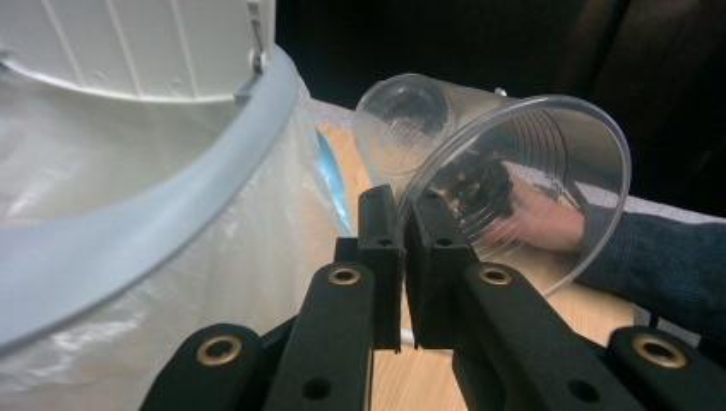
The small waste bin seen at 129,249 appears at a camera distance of 8.9 centimeters.
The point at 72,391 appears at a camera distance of 8.3 centimeters.
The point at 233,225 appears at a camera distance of 11.4 centimeters.
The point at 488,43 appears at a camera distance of 116.3 centimeters.
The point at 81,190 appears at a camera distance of 24.9 centimeters.
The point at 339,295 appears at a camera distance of 6.7 centimeters.
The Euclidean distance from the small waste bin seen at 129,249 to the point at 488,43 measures 127.6 centimeters.
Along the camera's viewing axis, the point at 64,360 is 8.0 centimeters out.
